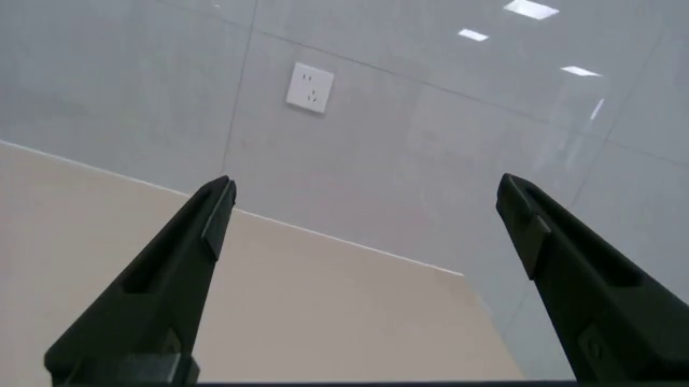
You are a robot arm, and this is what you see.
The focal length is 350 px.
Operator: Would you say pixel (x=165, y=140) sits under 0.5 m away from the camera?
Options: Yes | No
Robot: No
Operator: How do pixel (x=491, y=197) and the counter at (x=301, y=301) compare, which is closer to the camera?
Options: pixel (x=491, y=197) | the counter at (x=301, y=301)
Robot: the counter at (x=301, y=301)
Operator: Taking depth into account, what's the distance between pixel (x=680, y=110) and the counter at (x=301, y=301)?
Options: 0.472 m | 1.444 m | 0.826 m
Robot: 0.826 m
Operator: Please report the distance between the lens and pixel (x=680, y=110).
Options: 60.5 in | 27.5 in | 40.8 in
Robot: 27.5 in
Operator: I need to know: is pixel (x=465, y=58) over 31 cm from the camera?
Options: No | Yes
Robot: Yes
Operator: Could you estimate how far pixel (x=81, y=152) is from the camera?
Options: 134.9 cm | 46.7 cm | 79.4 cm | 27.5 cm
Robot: 79.4 cm
